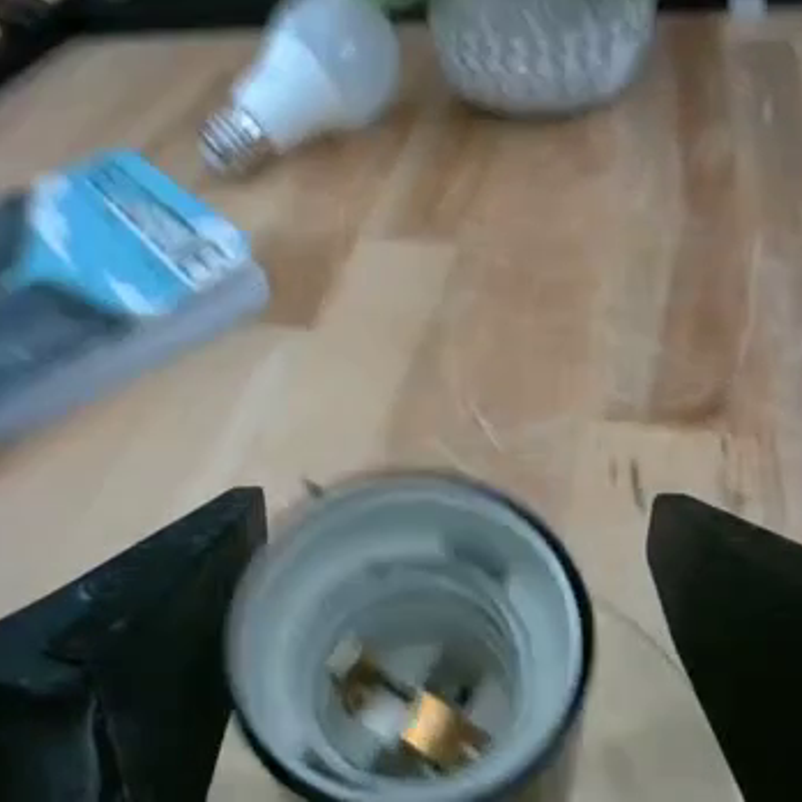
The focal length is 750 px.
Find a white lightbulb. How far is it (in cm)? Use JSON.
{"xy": [303, 70], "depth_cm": 30.6}
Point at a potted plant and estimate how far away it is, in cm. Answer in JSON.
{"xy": [542, 31], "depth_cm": 28.0}
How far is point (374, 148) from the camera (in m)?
0.33
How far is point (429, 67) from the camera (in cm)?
38.1
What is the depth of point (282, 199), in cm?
30.6
